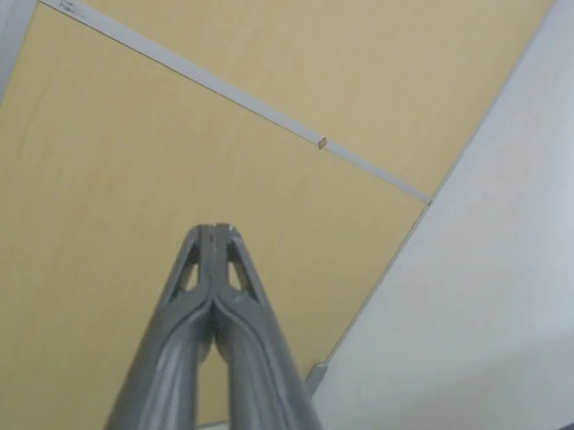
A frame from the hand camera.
1. Tell me the distance between the spot at pixel (518, 137) and the spot at pixel (407, 251). Measure in mm. Roughly is fine.
roughly 382 mm
2. Give me the range from the camera to the spot at pixel (506, 339). Measure in mm. Roughly is fine.
That's 1030 mm.
3. Which of these two is further from the camera: the spot at pixel (518, 137), the spot at pixel (72, 217)?
It would be the spot at pixel (518, 137).
4. Distance between the spot at pixel (50, 369) and the spot at pixel (424, 396) please
Measure in mm. Roughly is fine.
The distance is about 901 mm.
5. What's the camera's distance to the spot at pixel (424, 396)? Measure in mm. Roughly is fine.
Maybe 1109 mm.
6. depth check: the spot at pixel (407, 251) vs the spot at pixel (50, 369), which is farther
It's the spot at pixel (407, 251).
7. Tell me the distance from the viewpoint to the spot at pixel (155, 280). Measure in mm. Roughly is fine.
Somewhere near 671 mm.
8. The spot at pixel (506, 339) is how far from the spot at pixel (155, 280)? Measure in mm. Roughly is fine.
Somewhere around 821 mm.
